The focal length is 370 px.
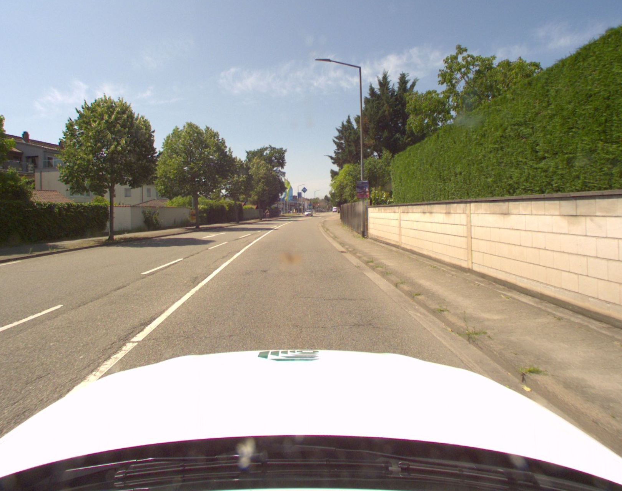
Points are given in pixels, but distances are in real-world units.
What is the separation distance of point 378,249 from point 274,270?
5052 millimetres

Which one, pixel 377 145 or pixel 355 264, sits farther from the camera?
pixel 377 145

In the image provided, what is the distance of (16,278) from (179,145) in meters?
21.8

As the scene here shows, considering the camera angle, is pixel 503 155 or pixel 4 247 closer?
pixel 503 155

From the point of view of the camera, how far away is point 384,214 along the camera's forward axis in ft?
49.7

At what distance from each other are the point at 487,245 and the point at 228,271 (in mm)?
5779

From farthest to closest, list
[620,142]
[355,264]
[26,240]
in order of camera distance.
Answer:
1. [26,240]
2. [355,264]
3. [620,142]

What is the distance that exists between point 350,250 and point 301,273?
4.77 meters

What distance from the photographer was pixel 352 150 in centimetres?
3493

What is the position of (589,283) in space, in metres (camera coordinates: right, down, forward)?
(3.44, 0.45, 4.99)

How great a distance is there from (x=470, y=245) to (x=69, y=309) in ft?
24.7

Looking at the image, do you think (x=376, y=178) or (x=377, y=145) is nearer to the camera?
(x=376, y=178)

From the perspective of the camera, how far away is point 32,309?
18.6 feet

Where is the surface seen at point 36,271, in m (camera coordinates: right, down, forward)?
(-7.31, 0.67, 9.50)

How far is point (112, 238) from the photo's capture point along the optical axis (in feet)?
61.1

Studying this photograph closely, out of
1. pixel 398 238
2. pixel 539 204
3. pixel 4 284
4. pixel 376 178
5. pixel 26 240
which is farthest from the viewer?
pixel 376 178

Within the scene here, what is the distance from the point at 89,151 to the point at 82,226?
4699mm

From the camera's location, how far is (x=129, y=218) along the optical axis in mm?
26445

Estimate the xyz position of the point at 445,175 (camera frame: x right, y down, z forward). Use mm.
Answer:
(3768, -1974, 10696)

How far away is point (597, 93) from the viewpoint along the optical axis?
537 centimetres

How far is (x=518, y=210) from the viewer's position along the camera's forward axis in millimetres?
6300

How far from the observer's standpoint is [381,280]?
830cm

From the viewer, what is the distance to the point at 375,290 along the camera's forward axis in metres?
7.21
